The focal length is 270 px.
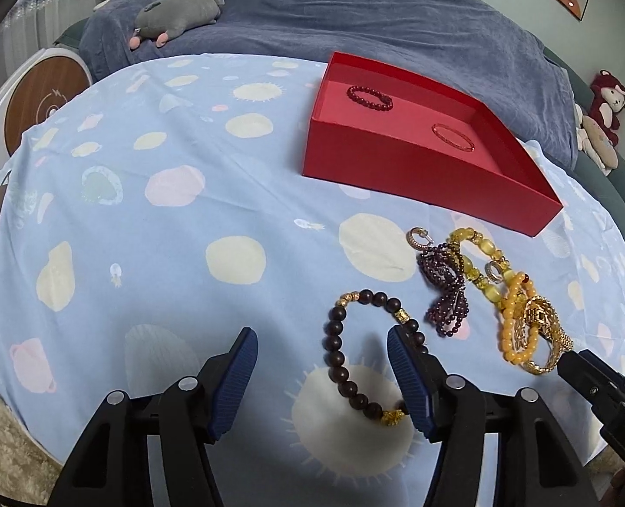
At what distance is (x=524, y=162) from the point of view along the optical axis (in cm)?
22.3

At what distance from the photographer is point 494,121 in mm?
276

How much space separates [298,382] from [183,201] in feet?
0.445

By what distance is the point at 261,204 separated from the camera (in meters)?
0.171

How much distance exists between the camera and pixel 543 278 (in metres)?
0.176

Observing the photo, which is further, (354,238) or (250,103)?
(250,103)

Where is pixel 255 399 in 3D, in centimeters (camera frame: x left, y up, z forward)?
(2.6, -6.5, 10.5)

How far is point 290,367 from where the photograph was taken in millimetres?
116

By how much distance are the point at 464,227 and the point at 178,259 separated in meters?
0.208

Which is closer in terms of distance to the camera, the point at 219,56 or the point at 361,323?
the point at 361,323

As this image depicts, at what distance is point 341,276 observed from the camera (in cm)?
15.0

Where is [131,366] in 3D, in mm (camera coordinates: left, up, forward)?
(89, -54, 100)

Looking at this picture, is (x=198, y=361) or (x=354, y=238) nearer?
(x=198, y=361)

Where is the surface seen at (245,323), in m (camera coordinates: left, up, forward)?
(0.033, -0.034, 0.126)

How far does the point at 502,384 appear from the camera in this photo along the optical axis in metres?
0.121

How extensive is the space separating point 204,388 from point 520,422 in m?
0.097

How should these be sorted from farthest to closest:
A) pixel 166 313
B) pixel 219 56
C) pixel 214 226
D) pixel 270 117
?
1. pixel 219 56
2. pixel 270 117
3. pixel 214 226
4. pixel 166 313

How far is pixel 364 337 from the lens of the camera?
5.14 inches

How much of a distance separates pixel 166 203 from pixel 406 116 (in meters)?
0.295

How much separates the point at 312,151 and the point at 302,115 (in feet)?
0.357

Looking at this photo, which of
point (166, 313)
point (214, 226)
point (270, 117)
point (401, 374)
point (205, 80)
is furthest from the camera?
point (205, 80)

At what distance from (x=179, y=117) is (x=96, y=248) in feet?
0.546

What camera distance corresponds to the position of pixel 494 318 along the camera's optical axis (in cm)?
14.8
